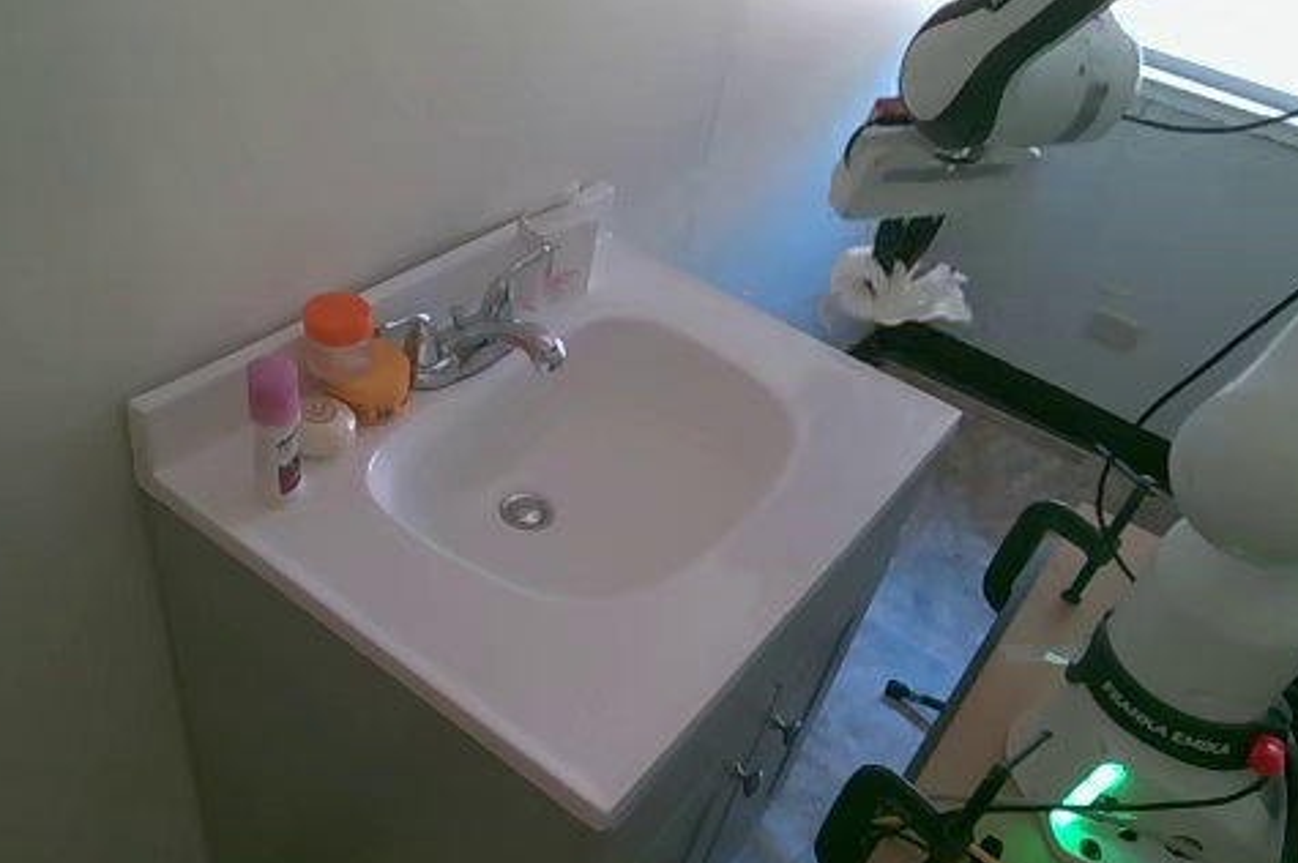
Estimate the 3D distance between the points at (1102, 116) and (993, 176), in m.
0.18
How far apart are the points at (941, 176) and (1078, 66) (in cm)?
19.5
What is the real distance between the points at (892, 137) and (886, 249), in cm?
12.1
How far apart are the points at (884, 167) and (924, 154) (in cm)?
3.8
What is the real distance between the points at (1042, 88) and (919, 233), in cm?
25.5
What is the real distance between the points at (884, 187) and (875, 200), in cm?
1.4
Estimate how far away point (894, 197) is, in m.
0.96
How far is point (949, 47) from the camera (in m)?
0.76
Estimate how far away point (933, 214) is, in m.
0.99
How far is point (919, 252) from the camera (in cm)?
103.5
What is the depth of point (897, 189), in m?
0.95
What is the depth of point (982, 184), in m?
0.98
